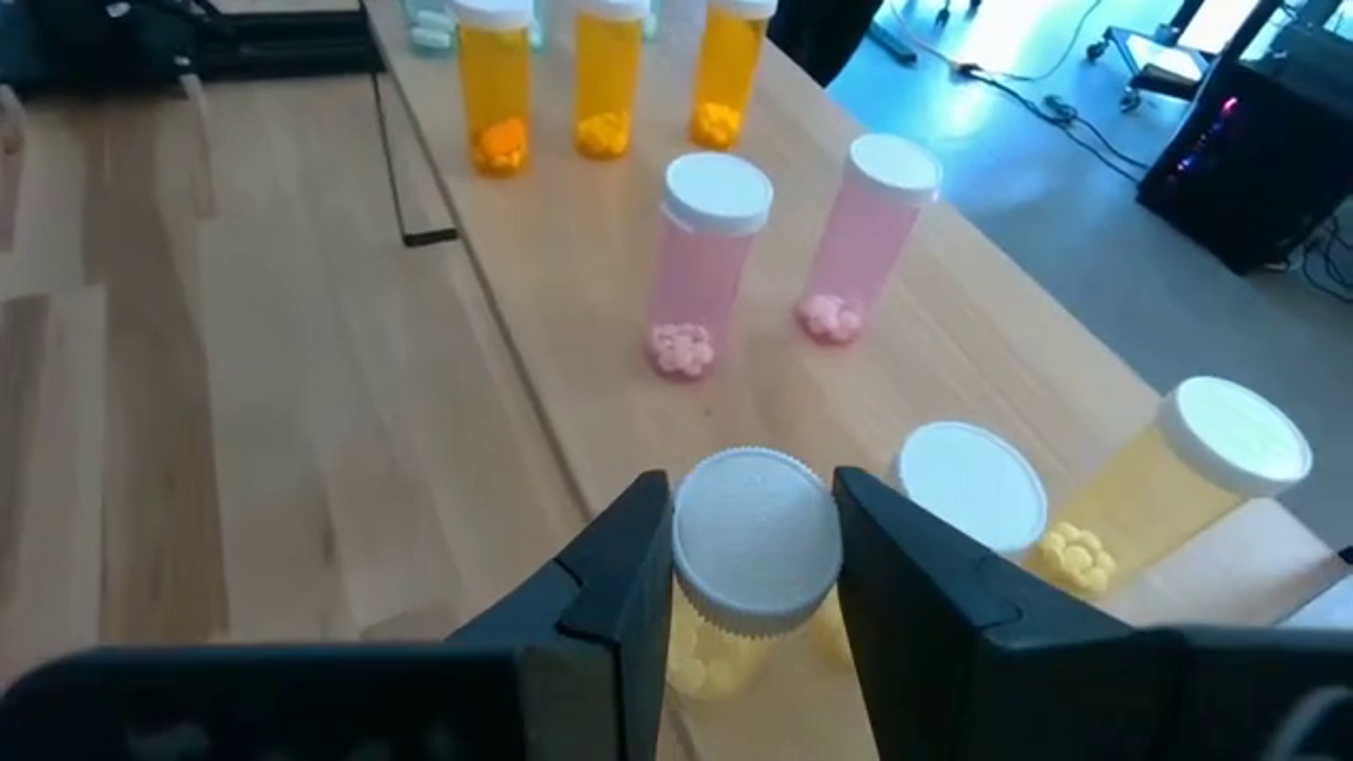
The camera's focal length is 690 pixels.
<question>If paint floods the photo upward from the bottom, does the pink bottle at pixel 891,178 stay clear of it longer than the yellow pill bottle at pixel 1218,455?</question>
<answer>yes</answer>
<question>Comparing closeness to the camera, which of these claims is accurate: the pink bottle at pixel 891,178 is nearer or the white cap at pixel 753,514 is nearer?</question>
<answer>the white cap is nearer</answer>
<question>With pixel x increasing to the right, is the image centre's x minus the yellow pill bottle at pixel 1218,455's x-coordinate positive or negative?</question>
<answer>negative</answer>
<question>Which side of the white cap at pixel 753,514 is the midpoint between the yellow pill bottle at pixel 1218,455 and the white cap at pixel 753,514, left or right?</question>
<answer>right</answer>
<question>To slide the pink bottle at pixel 891,178 away from the centre of the photo, which side of it should I push, left or right?</question>
<answer>left</answer>
<question>Suppose the pink bottle at pixel 891,178 were placed in the white cap at pixel 753,514's spot. Would it appear smaller in the camera image than it does now?</question>
<answer>no</answer>
